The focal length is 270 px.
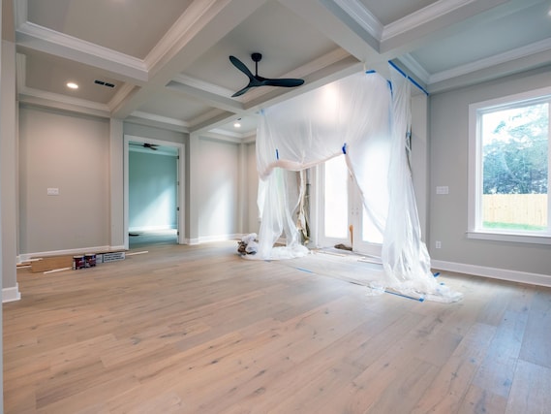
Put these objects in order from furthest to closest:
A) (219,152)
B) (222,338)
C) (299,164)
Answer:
(219,152)
(299,164)
(222,338)

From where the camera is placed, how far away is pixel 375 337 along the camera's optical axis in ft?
6.66

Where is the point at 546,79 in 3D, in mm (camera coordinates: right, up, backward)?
(3202, 1514, -3306)

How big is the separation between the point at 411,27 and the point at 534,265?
315 centimetres

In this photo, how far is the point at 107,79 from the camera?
3.92 metres

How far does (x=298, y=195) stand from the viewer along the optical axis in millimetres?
5251

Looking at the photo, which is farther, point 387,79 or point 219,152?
point 219,152

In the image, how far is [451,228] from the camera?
13.0 ft

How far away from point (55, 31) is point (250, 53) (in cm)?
219

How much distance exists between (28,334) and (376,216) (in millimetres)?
3563

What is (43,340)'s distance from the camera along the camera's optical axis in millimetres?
1872

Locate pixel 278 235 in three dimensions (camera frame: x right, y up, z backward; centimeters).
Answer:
(4, -50, -480)

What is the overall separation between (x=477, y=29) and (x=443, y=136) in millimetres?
1413

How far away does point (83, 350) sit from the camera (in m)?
1.76

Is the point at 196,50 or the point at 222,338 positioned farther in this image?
the point at 196,50

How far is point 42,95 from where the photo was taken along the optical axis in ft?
14.4

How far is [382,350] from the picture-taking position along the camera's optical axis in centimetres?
186

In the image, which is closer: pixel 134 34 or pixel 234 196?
pixel 134 34

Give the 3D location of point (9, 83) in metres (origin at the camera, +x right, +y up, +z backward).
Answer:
(-2.67, 1.23, -2.56)

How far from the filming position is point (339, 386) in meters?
1.48

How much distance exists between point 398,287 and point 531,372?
56.8 inches

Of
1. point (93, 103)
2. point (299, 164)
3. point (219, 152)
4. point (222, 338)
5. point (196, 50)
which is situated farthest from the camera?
point (219, 152)

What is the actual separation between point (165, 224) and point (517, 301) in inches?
397
